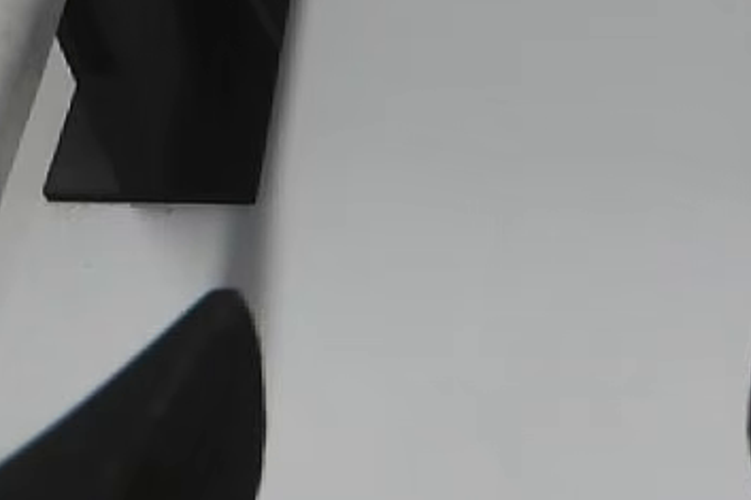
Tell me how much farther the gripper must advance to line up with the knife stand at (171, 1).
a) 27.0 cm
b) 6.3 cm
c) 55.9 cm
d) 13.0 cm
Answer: a
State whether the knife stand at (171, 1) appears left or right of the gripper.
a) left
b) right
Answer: a
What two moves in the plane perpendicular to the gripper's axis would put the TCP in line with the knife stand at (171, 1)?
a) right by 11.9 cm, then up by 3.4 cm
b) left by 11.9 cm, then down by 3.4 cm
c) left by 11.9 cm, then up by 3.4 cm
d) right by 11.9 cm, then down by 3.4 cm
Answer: b
